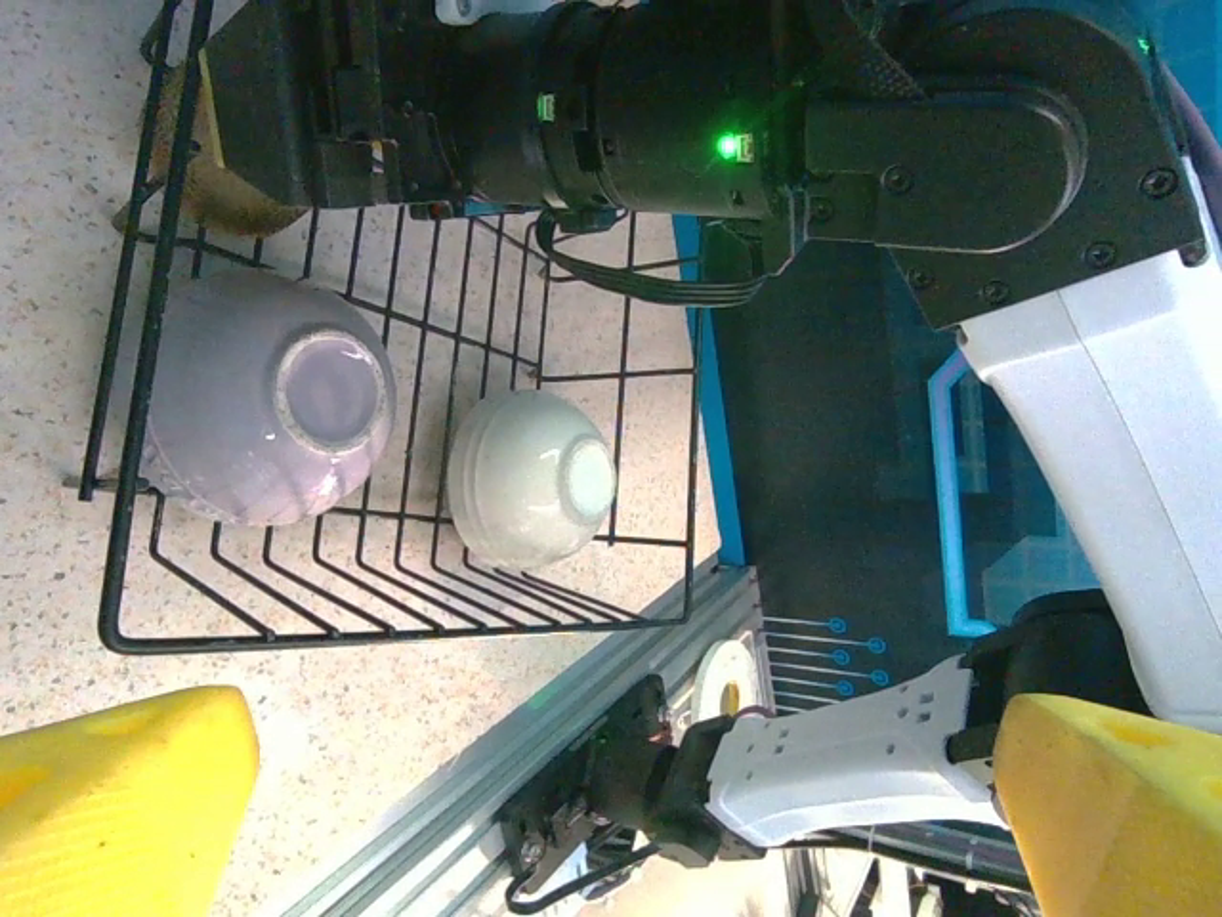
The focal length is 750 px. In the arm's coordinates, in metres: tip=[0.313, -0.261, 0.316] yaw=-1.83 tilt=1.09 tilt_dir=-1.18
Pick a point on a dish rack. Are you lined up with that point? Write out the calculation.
Dish rack: at (375, 572)
Going straight down, the gripper lands: left of the picture
Offset right in the picture ~ 0.186 m
Offset up in the picture ~ 0.001 m
Picture right, in the arm's axes = (cos(yaw), sin(yaw)) = (cos(-1.83), sin(-1.83)) = (-0.256, -0.967)
Picture up, in the arm's axes = (-sin(yaw), cos(yaw)) = (0.967, -0.256)
Move = offset right * picture right + offset up * picture up = 0.186 * (-0.256, -0.967) + 0.001 * (0.967, -0.256) = (-0.047, -0.180) m
Goal = tip + move = (0.313, -0.261) + (-0.047, -0.180) = (0.266, -0.441) m
Length of the move = sqrt((-0.047)**2 + (-0.180)**2) = 0.186 m
Lined up (within 0.02 m)? 0.186 >= 0.02, so no
